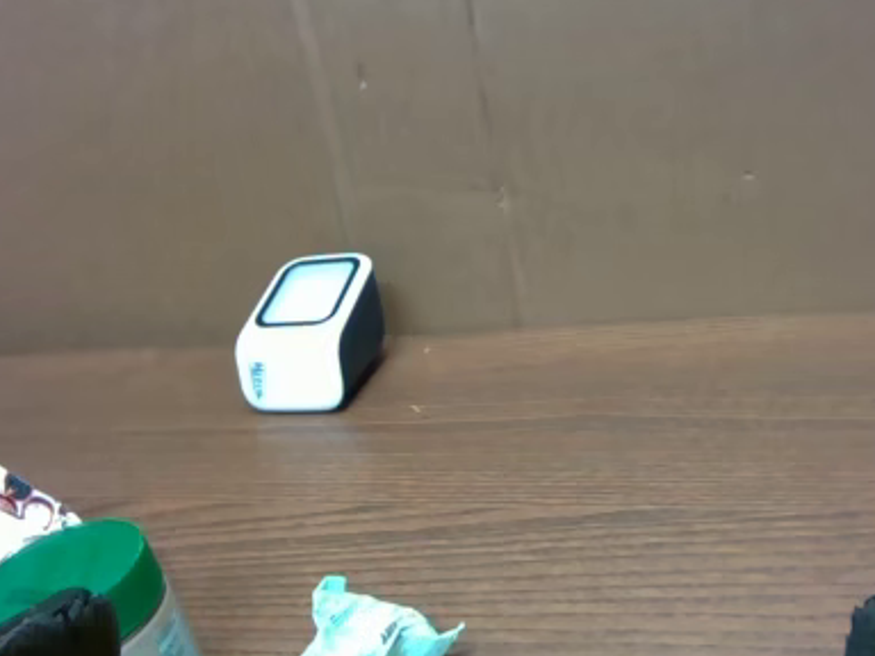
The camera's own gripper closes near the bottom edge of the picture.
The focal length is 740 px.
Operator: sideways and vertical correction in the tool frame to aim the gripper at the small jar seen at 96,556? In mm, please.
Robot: 164 millimetres to the left, then 126 millimetres down
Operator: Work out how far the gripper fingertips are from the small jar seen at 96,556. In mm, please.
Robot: 265 millimetres
